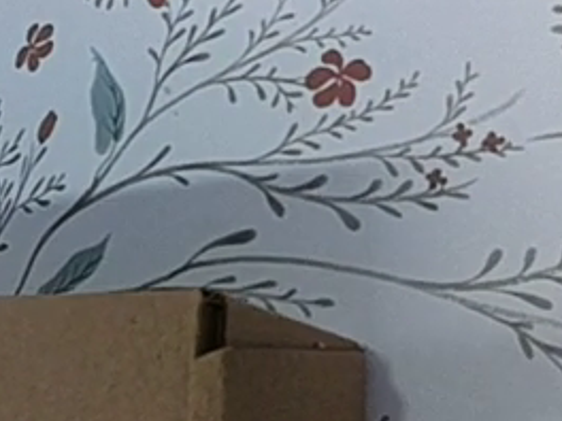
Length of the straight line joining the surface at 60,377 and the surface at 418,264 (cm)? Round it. roughly 7 centimeters
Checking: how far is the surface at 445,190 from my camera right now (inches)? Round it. roughly 5 inches
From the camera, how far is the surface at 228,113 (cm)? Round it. roughly 17 centimeters
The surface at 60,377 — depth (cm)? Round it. roughly 11 centimeters
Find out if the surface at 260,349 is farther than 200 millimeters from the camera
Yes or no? no
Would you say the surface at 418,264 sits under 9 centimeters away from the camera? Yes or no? no
